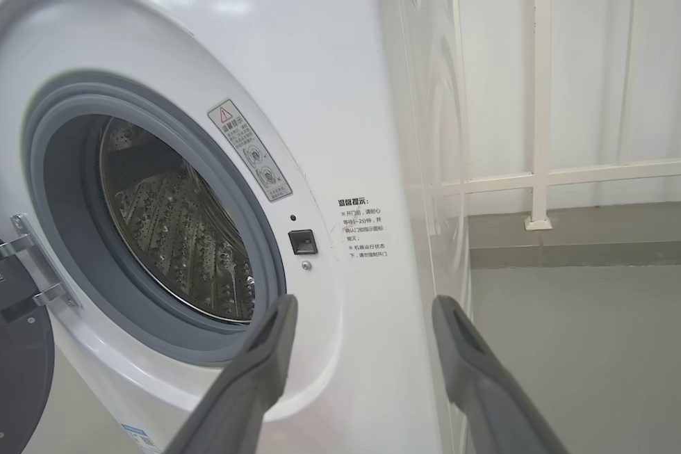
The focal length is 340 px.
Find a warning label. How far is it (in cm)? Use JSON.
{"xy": [226, 117], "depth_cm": 25.8}
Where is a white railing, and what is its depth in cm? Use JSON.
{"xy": [587, 174], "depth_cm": 90.7}
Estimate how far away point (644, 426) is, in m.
0.53
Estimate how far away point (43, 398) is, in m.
0.45
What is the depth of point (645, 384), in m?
0.60
